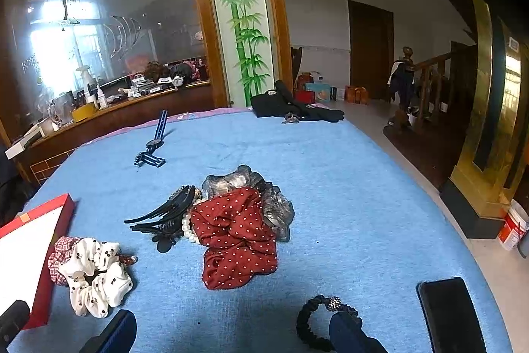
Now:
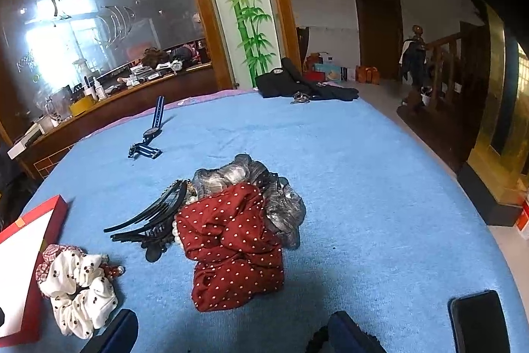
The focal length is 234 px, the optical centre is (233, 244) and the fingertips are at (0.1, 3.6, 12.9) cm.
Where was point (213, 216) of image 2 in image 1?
[223, 210]
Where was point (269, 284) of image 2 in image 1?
[266, 266]
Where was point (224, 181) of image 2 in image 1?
[229, 185]
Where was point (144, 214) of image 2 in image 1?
[157, 212]
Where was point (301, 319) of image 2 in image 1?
[292, 294]
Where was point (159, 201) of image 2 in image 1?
[169, 202]
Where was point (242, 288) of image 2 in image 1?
[245, 267]
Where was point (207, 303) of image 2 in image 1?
[216, 281]
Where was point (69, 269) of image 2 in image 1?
[90, 253]
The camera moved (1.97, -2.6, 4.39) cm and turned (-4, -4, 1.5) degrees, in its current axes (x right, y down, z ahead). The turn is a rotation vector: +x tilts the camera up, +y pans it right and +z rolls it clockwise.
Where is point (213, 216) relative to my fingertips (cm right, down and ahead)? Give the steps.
In image 1: (223, 210)
Lens distortion: small
With the camera's turn undone = (223, 210) rotated by (4, 4, -1.5) degrees = (238, 193)
Parallax in x = 238 - 213 = 25 px
Pixels from centre = 238 - 233 = 5 px
Depth = (focal length × move right - pixels from centre × move ahead) / parallax = (234 × 1.97 - 5 × 4.39) / 25 = (460.98 - 21.95) / 25 = 439.03 / 25 = 17.6 cm
Right of the camera = (x - centre x) × depth / focal length = (213 - 233) × 17.6 / 234 = -1.5 cm
Down from the camera = (y - centre y) × depth / focal length = (216 - 244) × 17.6 / 234 = -2.1 cm
Offset = (right, down, depth) - fingertips = (-1.5, -2.1, 17.6) - (0.1, 3.6, 12.9) = (-1.6, -5.7, 4.7) cm
Between the fingers? no
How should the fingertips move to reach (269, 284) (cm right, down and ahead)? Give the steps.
In image 1: (266, 266)
Lens distortion: small
With the camera's turn undone = (266, 266) rotated by (4, 4, -1.5) degrees = (283, 249)
Parallax in y = 249 - 284 = -35 px
Pixels from centre = 249 - 244 = 5 px
Depth = (focal length × move down - pixels from centre × move ahead) / parallax = (234 × (-2.6) - 5 × 4.39) / (-35) = (-608.4 - 21.95) / (-35) = -630.35 / (-35) = 18.0 cm
Right of the camera = (x - centre x) × depth / focal length = (269 - 233) × 18.0 / 234 = 2.8 cm
Down from the camera = (y - centre y) × depth / focal length = (284 - 244) × 18.0 / 234 = 3.1 cm
Offset = (right, down, depth) - fingertips = (2.8, 3.1, 18.0) - (0.1, 3.6, 12.9) = (2.7, -0.5, 5.1) cm
Between the fingers? no
